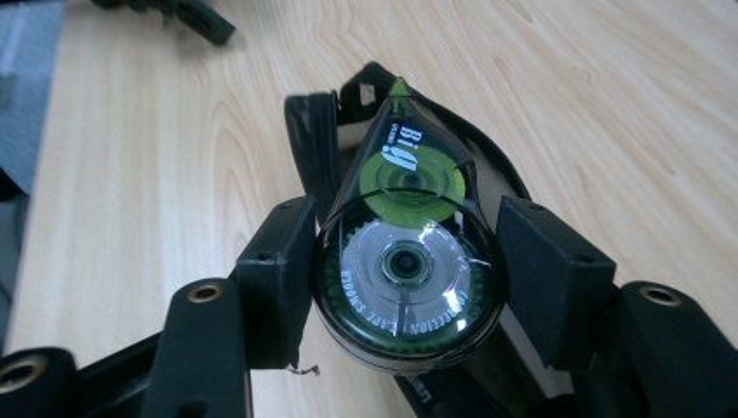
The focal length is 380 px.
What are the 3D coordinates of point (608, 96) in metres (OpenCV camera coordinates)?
(0.186, -0.087, 0.291)

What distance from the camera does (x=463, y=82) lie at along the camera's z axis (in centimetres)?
29.8

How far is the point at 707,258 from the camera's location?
0.730ft

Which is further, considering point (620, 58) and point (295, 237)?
point (620, 58)

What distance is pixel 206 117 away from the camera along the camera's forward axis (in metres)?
0.278

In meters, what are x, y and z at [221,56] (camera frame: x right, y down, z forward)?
(-0.122, -0.127, 0.314)

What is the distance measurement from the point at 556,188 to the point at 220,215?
0.217m

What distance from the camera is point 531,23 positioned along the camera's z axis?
1.108 feet

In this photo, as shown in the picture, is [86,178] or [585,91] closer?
[86,178]

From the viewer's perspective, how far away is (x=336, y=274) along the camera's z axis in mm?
86

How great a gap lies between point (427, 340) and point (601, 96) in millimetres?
294

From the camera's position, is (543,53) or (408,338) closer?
(408,338)

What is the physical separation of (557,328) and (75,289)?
0.246 m

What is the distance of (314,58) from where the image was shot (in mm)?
312

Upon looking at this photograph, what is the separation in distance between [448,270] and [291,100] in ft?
0.486

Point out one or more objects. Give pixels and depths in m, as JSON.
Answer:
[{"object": "black pencil case", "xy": [314, 131], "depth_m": 0.181}, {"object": "correction tape dispenser", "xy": [404, 262], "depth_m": 0.085}]

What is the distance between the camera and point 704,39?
0.327 meters

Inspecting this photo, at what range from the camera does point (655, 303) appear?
0.063 meters
